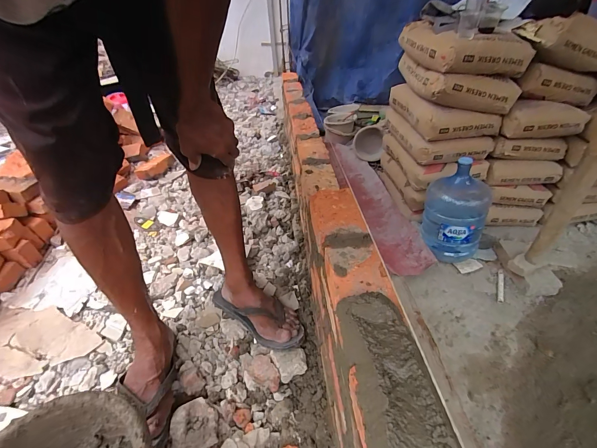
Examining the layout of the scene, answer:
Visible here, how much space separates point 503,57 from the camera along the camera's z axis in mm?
1155

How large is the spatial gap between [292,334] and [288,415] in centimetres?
15.2

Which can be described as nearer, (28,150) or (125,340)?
(28,150)

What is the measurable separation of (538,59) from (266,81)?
1853 mm

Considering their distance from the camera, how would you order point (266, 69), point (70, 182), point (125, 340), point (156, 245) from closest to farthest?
1. point (70, 182)
2. point (125, 340)
3. point (156, 245)
4. point (266, 69)

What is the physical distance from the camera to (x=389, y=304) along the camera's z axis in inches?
13.17

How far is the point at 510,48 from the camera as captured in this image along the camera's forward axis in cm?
115.1

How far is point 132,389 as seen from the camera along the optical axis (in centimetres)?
56.7

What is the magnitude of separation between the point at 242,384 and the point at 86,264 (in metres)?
0.381

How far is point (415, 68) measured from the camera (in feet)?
4.822

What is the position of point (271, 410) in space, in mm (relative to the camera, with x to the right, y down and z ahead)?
(-54, 370, 595)

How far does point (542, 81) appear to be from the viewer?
1.237 m

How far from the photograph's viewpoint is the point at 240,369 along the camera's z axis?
65.8 centimetres

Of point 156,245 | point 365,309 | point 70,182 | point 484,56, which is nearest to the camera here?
point 365,309

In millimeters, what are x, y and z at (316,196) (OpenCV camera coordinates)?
(34, -52, 567)

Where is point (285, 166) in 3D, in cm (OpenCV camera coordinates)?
(-5.8, -26.2, 135.7)

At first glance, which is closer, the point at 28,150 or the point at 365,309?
the point at 365,309

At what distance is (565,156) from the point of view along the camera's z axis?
1.417m

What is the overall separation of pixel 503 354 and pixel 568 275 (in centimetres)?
66.8

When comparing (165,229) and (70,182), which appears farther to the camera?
(165,229)

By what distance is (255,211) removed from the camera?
3.474ft

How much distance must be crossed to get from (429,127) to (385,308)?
4.066 ft

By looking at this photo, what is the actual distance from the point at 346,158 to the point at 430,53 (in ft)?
3.369
